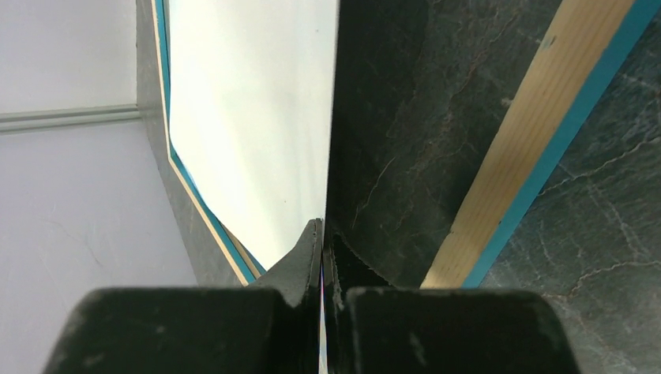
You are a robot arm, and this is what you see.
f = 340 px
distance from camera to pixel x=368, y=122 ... 0.177m
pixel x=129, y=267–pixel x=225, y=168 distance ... 0.463m
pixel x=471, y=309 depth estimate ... 0.033m
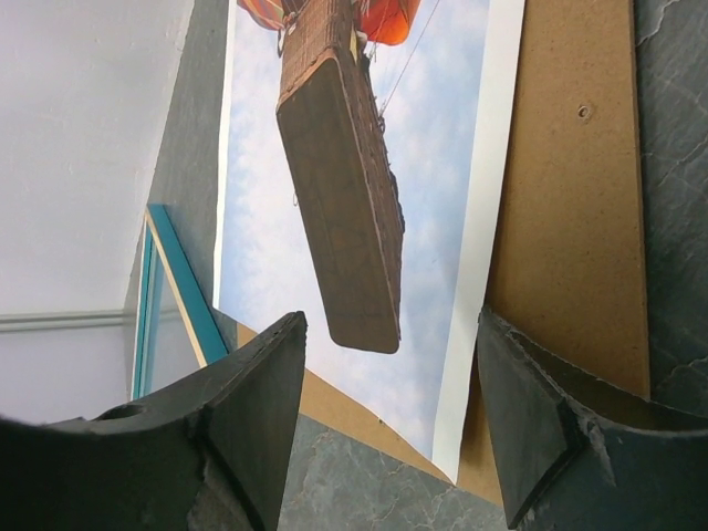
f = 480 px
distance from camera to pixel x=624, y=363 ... 0.116m
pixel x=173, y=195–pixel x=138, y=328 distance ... 0.277m
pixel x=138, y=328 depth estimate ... 0.775m
